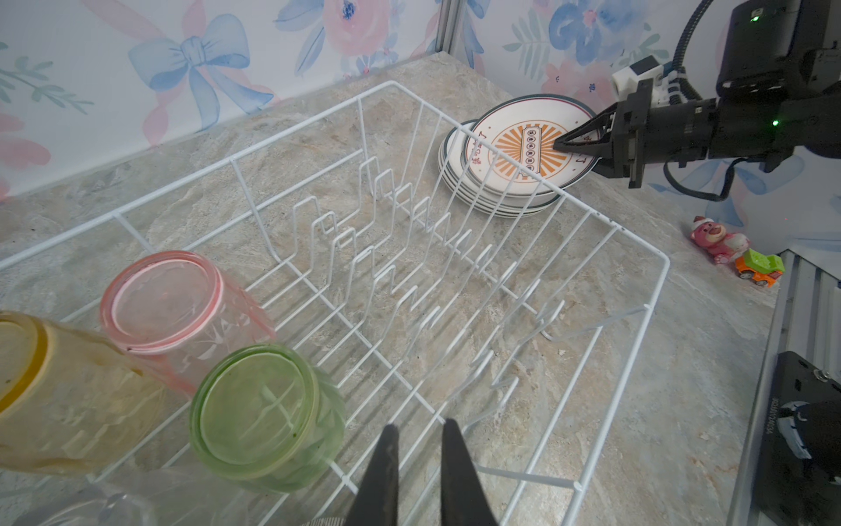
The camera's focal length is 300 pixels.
Q1. Which edge of the photo, left or right, is the pink tumbler seen at x=179, y=316 nearer to?
A1. left

Q2. To come at the pink tumbler seen at x=179, y=316 from its side facing away from the gripper, should you approach it from its left or right, in the camera's view?
A2. left

